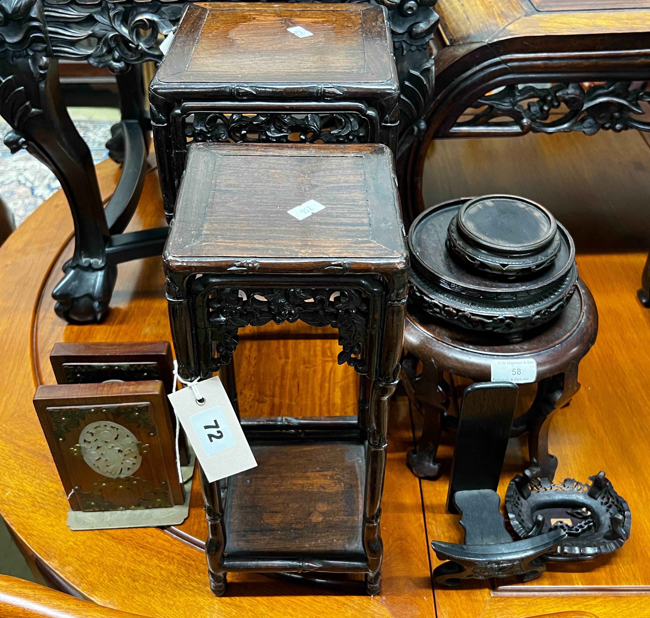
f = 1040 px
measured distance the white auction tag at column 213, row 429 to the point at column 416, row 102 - 53 centimeters
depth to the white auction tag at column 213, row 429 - 91 centimeters
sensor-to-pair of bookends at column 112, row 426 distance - 103 centimeters
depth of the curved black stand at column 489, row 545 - 102 centimeters
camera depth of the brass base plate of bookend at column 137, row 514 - 111 centimeters
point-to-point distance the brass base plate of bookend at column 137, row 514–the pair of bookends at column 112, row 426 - 13 centimeters
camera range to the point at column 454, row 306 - 106 centimeters
